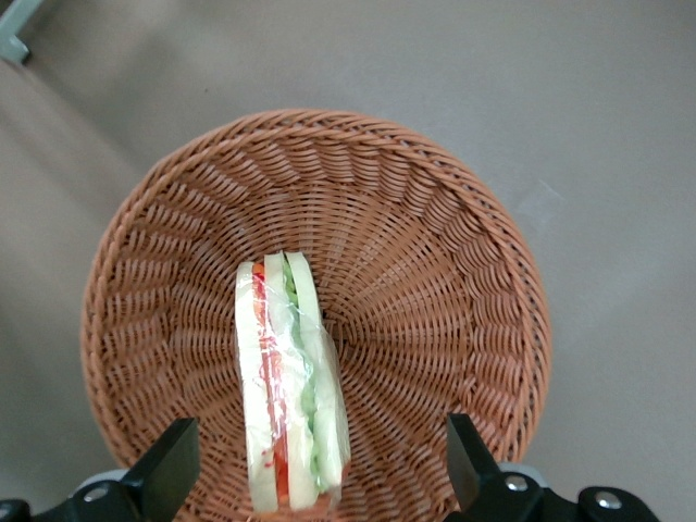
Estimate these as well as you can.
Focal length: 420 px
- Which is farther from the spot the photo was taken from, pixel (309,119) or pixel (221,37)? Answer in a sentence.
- My answer is pixel (221,37).
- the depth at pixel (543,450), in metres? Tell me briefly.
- Depth: 0.315 m.
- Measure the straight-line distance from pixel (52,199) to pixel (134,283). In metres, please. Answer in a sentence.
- It's about 0.107 m.
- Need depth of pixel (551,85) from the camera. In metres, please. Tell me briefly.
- Close to 0.293 m.
